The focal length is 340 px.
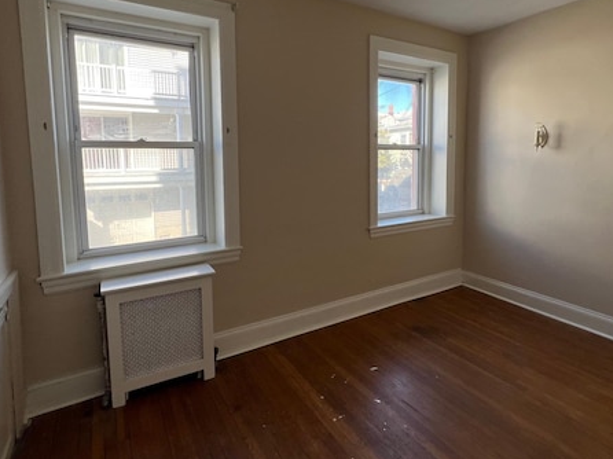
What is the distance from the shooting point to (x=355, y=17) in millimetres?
2455

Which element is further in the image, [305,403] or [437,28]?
[437,28]

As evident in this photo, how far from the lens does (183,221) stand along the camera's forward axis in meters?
2.31

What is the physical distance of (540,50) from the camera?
104 inches

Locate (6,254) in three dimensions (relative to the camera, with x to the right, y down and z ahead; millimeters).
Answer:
(-1419, 109, 1620)

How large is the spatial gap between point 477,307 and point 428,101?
6.44 feet

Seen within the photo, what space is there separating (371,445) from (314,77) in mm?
2199

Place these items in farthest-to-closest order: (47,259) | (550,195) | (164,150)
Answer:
(550,195)
(164,150)
(47,259)

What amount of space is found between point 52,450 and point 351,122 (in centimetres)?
255

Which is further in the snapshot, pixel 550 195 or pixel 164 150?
pixel 550 195

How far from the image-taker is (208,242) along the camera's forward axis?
2388 mm

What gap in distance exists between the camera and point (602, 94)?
238 centimetres

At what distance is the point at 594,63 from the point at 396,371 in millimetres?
2580

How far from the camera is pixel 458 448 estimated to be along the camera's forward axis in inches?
66.9

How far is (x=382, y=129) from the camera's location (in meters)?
3.07

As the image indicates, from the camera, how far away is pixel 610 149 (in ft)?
7.93

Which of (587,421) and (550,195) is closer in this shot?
(587,421)

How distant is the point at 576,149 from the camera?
2.59 meters

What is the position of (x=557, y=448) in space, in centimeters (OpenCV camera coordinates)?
(113, 98, 169)

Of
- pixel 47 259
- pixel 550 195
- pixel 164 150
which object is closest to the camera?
pixel 47 259

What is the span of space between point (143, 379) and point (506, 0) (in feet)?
11.4

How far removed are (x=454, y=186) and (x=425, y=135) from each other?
579 millimetres

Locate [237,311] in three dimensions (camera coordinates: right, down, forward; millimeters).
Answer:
(-475, 536, 2397)
